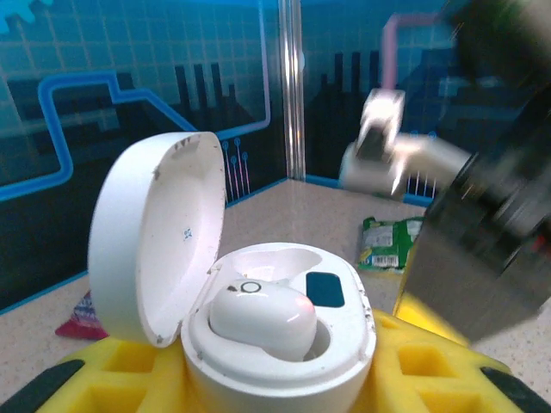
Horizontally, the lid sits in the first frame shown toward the left.
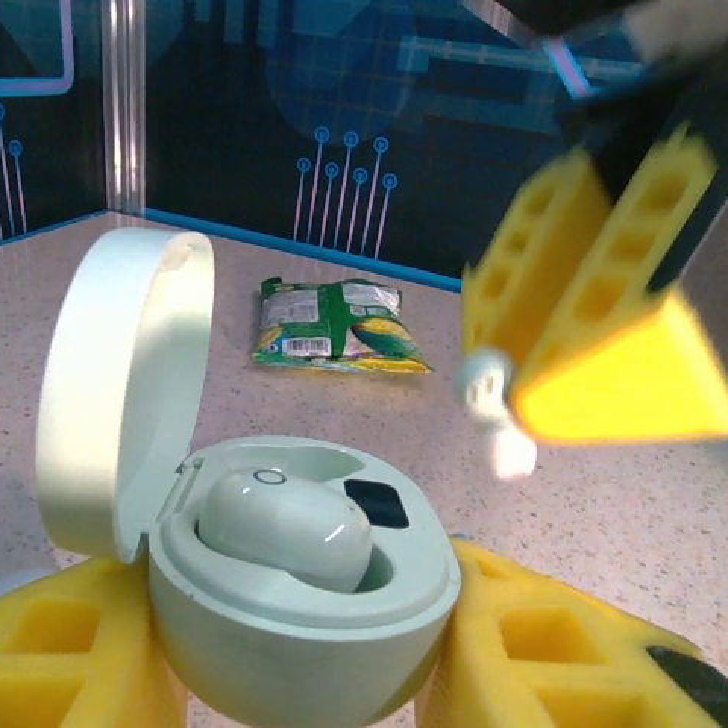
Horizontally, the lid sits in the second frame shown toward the left.
